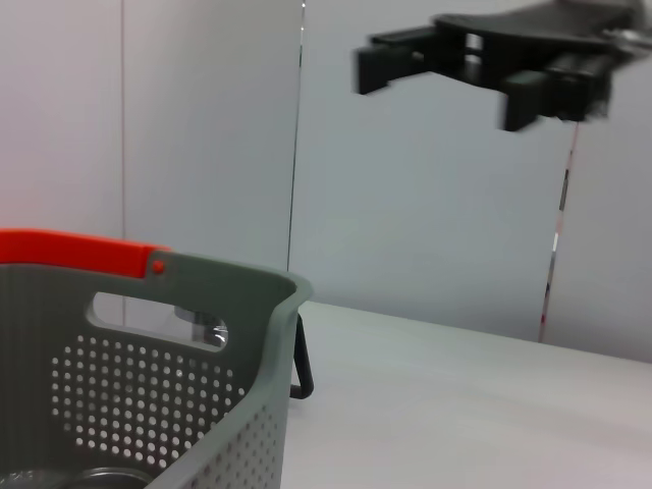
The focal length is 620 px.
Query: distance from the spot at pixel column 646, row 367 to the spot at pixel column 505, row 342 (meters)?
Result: 0.174 m
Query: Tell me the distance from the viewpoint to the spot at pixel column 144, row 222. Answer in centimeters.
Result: 62.4 cm
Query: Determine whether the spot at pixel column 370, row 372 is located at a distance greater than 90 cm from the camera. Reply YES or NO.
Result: NO
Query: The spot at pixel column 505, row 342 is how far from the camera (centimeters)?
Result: 85.0 cm
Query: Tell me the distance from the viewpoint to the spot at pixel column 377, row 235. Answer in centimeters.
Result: 94.5 cm
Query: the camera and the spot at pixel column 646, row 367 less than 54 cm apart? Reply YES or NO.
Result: NO
